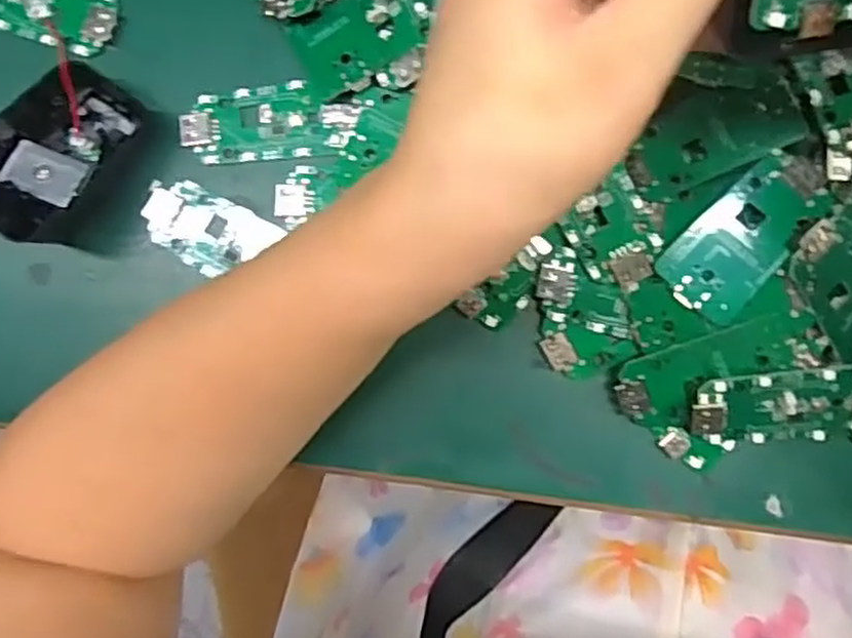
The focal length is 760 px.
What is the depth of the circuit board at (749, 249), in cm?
27.0
